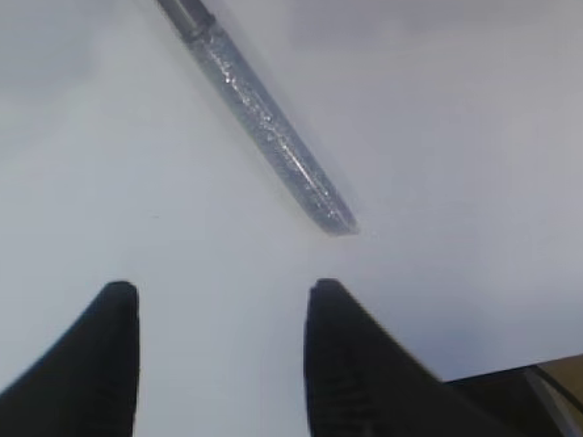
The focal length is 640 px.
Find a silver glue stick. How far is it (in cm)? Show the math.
Location: (244, 106)
Edges: (228, 105), (260, 82)
Apparent size = √((260 − 228)² + (105 − 82)²) = 39 px
Physical size ≈ 1.4 cm
Depth = focal length × physical size ÷ apparent size = 640 × 1.4 ÷ 39 = 23.0 cm
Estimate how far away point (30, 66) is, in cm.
22.5
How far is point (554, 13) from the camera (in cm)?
25.4
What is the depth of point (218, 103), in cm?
23.9
